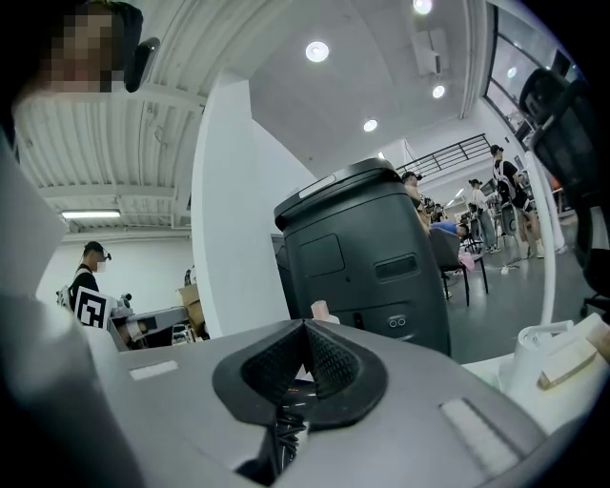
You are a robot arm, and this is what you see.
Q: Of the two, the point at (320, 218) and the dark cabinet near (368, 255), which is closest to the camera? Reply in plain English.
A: It's the dark cabinet near (368, 255).
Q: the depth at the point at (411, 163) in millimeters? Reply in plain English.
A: I'd say 4077 mm.
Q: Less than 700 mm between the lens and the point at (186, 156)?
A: no
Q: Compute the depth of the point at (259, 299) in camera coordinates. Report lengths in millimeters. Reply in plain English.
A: The point at (259, 299) sits about 421 mm away.
